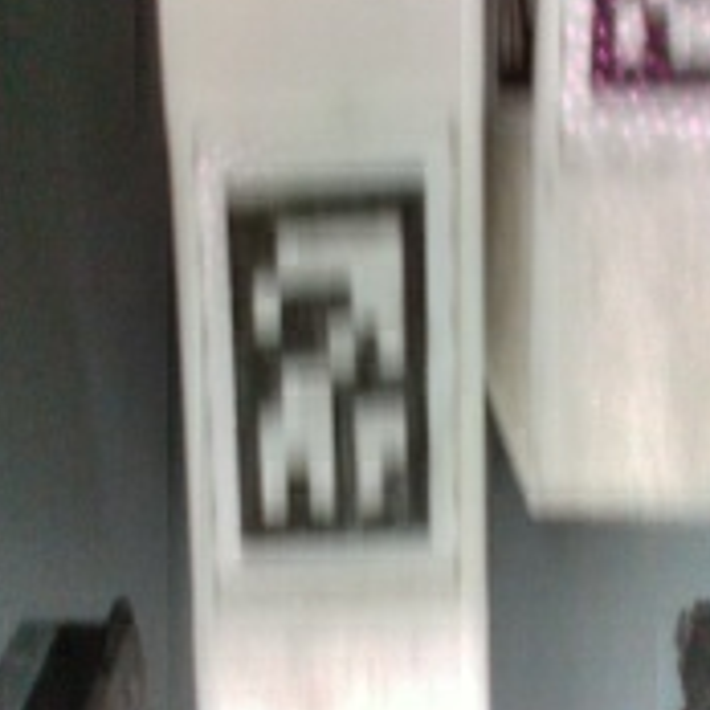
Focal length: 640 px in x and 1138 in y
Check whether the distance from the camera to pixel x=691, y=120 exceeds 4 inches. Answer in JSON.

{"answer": false}

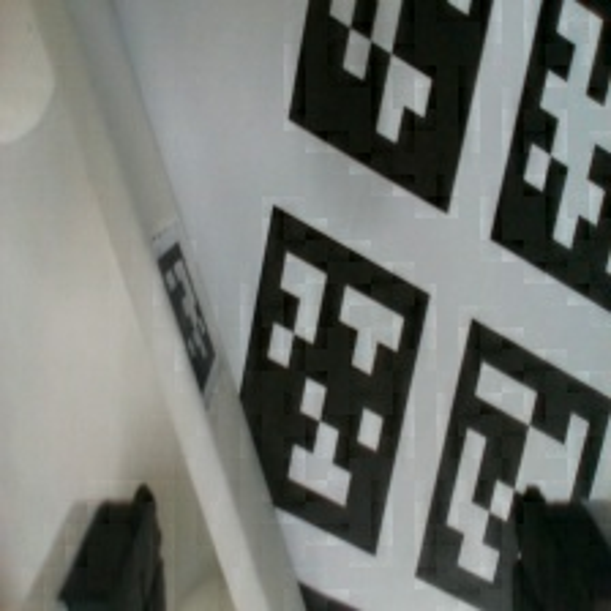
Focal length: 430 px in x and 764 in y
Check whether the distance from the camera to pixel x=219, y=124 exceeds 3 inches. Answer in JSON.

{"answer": true}

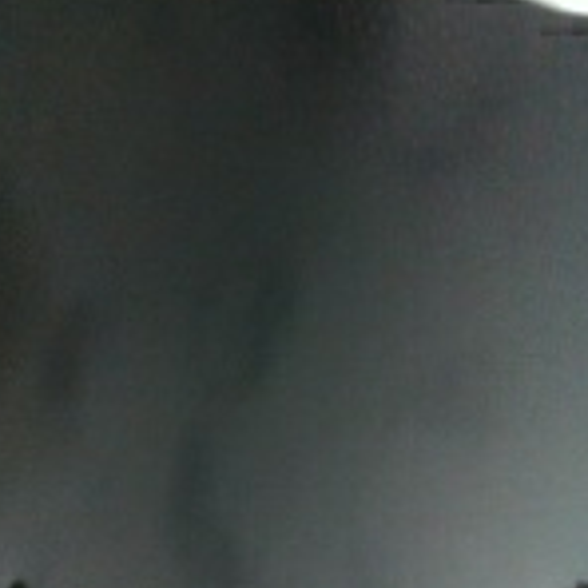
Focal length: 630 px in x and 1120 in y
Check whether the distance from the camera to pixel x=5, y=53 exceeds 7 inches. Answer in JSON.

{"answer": false}

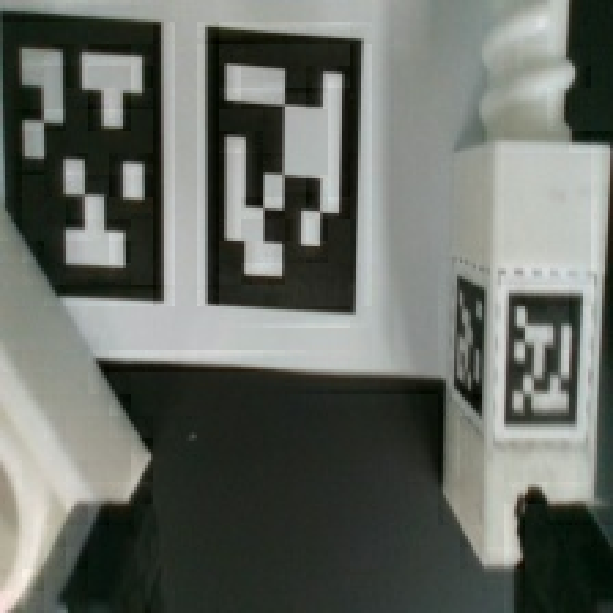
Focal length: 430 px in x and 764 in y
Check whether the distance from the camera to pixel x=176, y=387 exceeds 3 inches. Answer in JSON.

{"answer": true}

